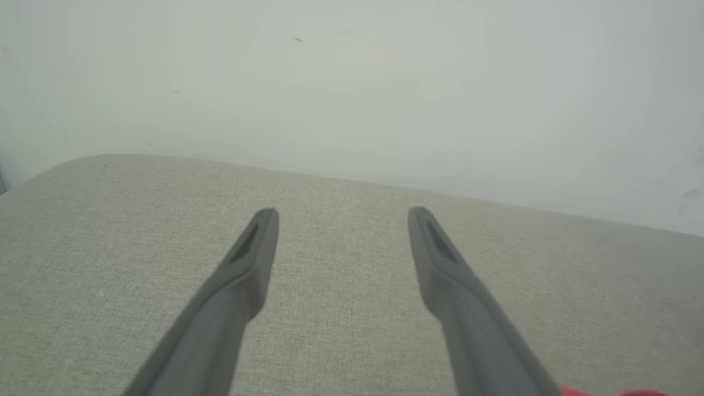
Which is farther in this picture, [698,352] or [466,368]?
[698,352]

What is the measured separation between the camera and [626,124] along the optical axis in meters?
0.605

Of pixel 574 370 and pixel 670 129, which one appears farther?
pixel 670 129

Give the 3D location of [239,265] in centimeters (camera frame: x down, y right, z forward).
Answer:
(1.6, -2.7, 8.0)

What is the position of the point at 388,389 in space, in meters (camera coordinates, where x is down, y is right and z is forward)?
(0.127, 0.025, 0.219)

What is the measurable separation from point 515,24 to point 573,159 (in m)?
0.292

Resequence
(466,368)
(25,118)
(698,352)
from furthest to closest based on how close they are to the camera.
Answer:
1. (25,118)
2. (698,352)
3. (466,368)

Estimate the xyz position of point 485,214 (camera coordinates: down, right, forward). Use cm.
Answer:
(2.2, 18.4, 45.2)

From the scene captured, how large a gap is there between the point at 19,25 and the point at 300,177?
57.4cm

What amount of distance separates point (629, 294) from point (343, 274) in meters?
0.308

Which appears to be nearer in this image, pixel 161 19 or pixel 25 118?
pixel 161 19

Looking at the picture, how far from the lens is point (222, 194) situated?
397 mm

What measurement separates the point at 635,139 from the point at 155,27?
900mm

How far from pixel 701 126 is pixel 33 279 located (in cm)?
101.9

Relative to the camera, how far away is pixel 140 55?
56.1 cm

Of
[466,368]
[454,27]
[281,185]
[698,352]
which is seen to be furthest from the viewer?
[454,27]

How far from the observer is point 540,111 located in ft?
1.956

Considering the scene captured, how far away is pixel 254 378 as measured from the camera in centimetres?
21.2

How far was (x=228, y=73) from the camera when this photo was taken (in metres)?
0.572

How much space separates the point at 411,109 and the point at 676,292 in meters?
0.444

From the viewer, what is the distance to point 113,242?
0.980 feet

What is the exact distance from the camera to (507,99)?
0.585 m

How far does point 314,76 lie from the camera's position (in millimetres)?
571
